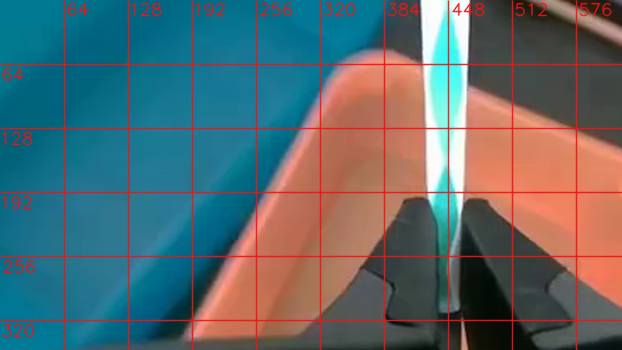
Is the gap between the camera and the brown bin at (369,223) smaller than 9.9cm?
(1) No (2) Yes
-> (1) No
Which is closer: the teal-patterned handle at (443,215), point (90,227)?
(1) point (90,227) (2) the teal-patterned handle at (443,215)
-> (2) the teal-patterned handle at (443,215)
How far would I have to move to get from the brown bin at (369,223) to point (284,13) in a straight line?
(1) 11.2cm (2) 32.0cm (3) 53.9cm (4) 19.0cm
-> (1) 11.2cm
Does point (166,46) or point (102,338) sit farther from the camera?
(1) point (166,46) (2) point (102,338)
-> (1) point (166,46)
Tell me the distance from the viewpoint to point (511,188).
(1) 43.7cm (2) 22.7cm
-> (2) 22.7cm
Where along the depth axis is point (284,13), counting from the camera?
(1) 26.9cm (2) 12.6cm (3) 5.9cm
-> (1) 26.9cm
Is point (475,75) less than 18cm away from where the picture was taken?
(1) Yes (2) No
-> (2) No
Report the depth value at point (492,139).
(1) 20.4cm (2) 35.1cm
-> (1) 20.4cm
